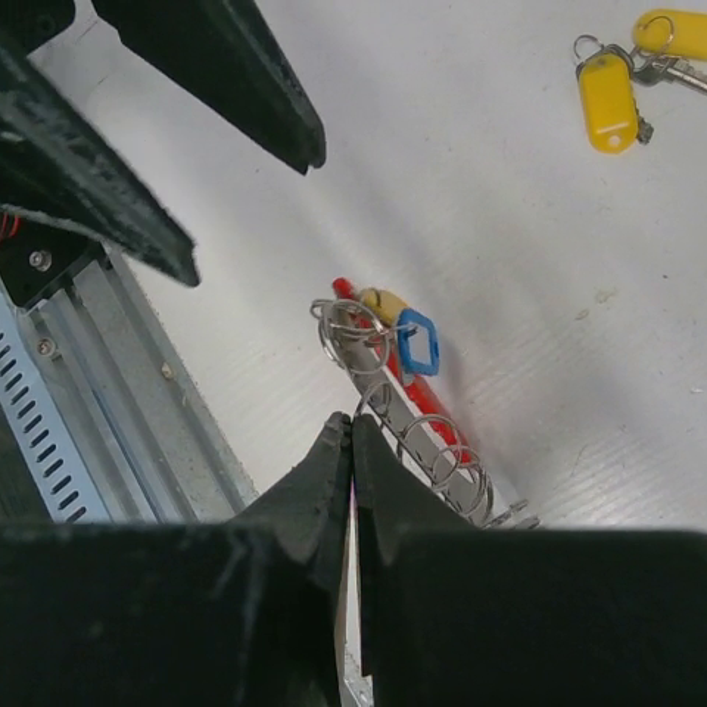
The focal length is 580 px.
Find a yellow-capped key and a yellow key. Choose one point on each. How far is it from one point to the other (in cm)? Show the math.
Yellow-capped key: pixel (691, 36), depth ≈ 26.7 cm
Yellow key: pixel (603, 74), depth ≈ 27.5 cm
Difference across the image ≈ 4.1 cm
Depth difference = 27.5 - 26.7 = 0.8 cm
Total distance = √(difference across the image² + depth difference²) = √(4.1² + 0.8²) = 4.2 cm
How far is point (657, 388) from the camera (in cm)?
25.8
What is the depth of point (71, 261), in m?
0.356
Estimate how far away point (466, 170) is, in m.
0.296
